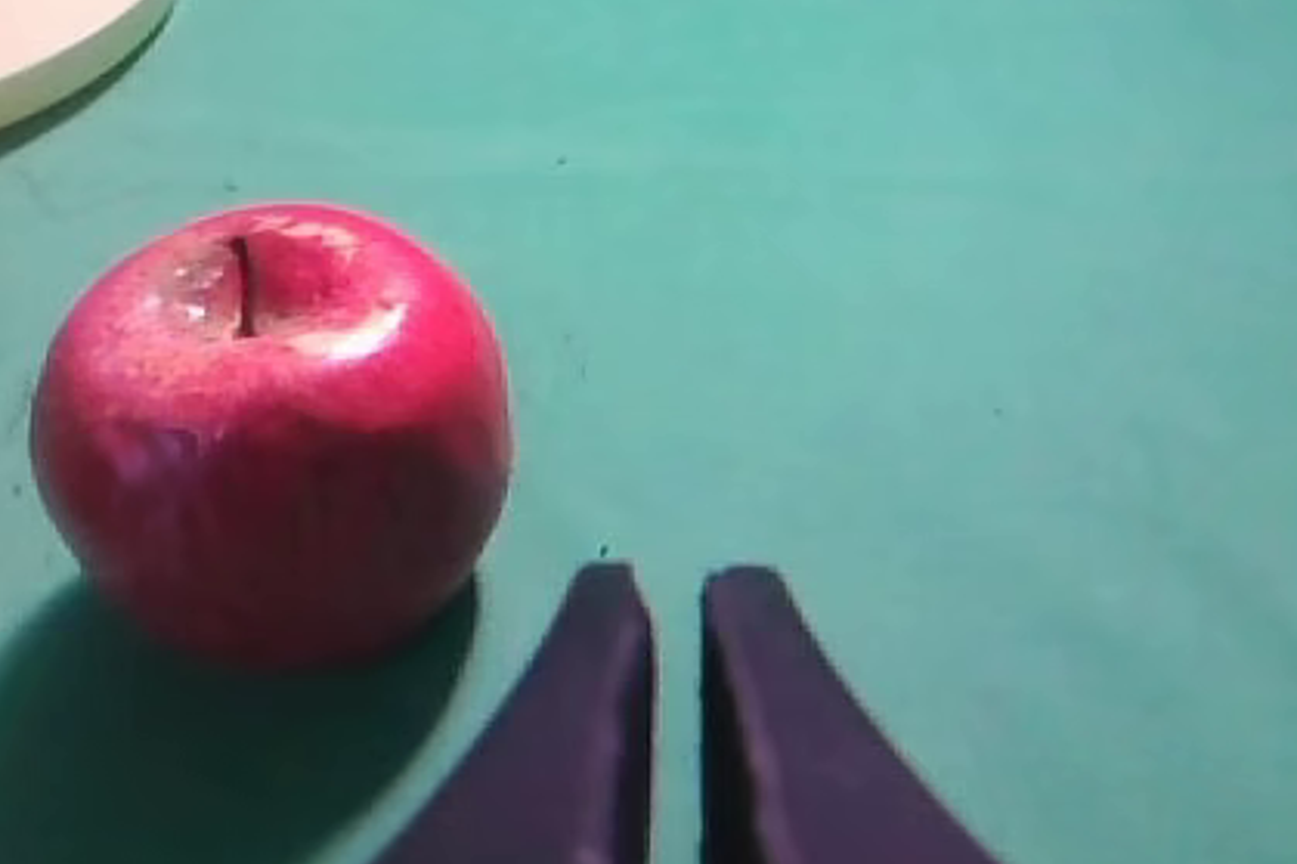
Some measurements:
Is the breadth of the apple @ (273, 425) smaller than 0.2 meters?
yes

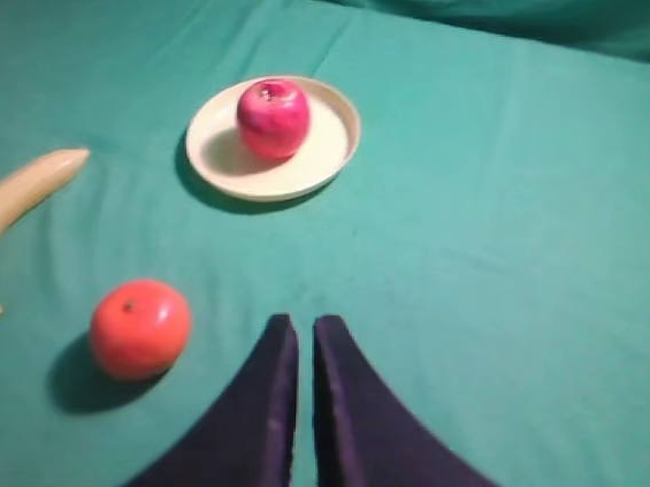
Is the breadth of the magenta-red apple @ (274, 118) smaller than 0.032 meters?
no

